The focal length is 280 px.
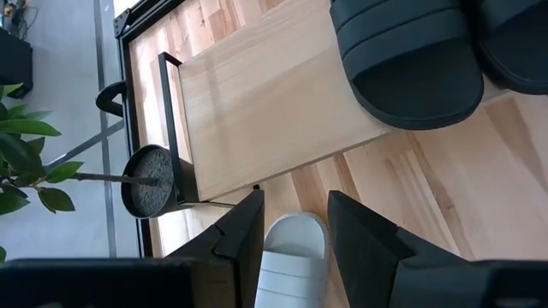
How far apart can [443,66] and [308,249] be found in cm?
28.1

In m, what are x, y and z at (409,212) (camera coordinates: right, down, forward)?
(0.176, 0.074, 0.362)

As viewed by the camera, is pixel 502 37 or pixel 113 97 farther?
pixel 113 97

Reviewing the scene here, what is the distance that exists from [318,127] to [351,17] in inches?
4.18

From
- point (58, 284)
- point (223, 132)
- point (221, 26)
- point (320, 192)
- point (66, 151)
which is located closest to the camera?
point (58, 284)

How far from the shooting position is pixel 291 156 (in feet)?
0.97

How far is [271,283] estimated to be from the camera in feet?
1.19

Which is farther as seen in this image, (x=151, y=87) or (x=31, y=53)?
(x=31, y=53)

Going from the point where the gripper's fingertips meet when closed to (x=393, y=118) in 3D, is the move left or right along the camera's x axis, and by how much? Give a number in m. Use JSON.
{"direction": "right", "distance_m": 0.086}

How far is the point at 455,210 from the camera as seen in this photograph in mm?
341

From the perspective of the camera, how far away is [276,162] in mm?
302

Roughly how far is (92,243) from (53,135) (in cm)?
229.7

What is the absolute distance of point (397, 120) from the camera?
22.4 cm

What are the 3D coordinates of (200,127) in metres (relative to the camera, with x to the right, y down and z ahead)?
(-0.095, -0.036, 0.349)

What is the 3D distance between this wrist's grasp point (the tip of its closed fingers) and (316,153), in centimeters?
17.9

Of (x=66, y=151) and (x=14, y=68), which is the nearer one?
(x=66, y=151)

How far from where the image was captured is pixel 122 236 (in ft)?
6.41

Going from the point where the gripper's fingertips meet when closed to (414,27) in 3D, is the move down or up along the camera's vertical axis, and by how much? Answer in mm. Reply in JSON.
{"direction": "up", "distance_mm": 113}

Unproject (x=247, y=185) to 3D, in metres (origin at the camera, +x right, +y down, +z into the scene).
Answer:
(-0.031, 0.032, 0.309)

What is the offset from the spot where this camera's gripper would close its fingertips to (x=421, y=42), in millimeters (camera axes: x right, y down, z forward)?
(96, -102, 90)

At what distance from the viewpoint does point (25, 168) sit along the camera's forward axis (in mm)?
223

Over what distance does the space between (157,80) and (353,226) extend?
2.187 ft

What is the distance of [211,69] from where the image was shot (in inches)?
14.23

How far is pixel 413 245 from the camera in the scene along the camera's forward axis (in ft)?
0.21

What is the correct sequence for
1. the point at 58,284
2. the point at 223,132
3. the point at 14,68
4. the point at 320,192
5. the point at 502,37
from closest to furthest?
the point at 58,284, the point at 502,37, the point at 223,132, the point at 320,192, the point at 14,68

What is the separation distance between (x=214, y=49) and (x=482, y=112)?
1.161 feet

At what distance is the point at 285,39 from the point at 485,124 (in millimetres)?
270
